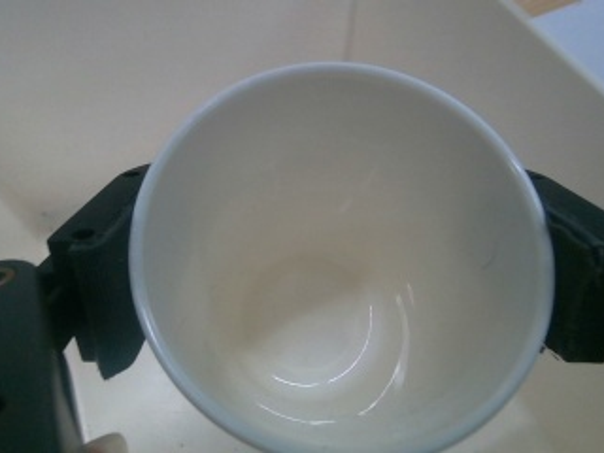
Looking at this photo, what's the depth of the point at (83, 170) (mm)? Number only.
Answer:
231
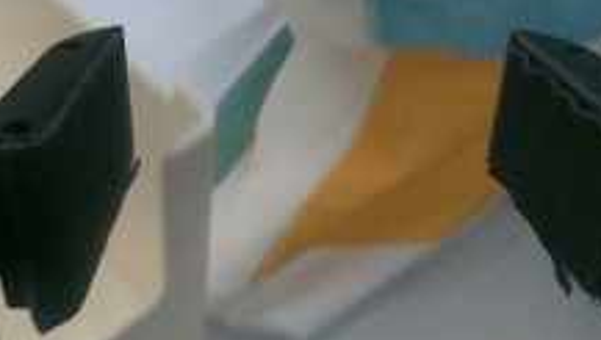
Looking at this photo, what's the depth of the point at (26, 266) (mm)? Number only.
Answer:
82
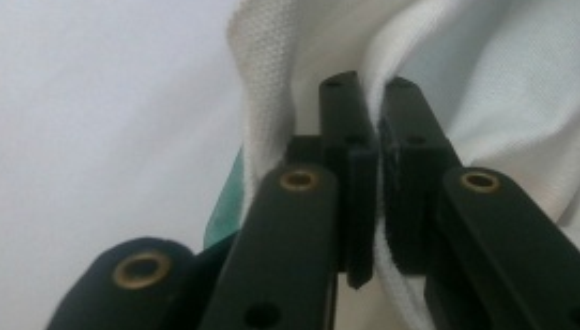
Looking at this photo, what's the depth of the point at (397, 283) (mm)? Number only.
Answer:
89
